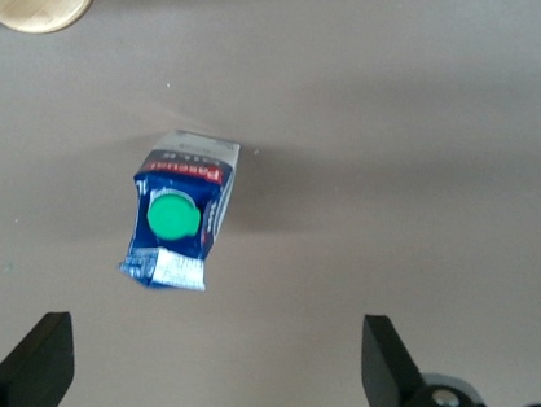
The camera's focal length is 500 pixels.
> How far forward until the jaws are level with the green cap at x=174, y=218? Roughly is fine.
0.18 meters from the fingertips.
